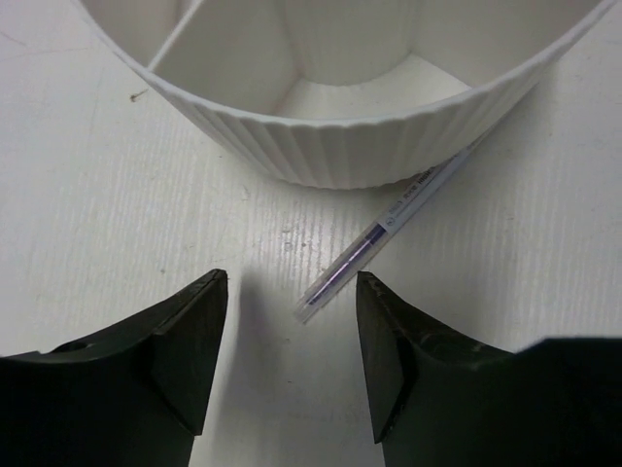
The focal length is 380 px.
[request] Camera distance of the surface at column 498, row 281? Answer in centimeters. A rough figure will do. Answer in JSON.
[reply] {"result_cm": 16}
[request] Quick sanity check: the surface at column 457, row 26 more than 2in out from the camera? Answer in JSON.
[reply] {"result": true}
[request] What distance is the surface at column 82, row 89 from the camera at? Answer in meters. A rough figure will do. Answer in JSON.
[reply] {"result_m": 0.20}
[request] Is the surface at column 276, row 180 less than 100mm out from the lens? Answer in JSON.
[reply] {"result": false}
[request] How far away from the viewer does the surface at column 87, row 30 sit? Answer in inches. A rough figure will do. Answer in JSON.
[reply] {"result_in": 8}
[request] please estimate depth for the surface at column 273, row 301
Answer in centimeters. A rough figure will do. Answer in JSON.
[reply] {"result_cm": 17}
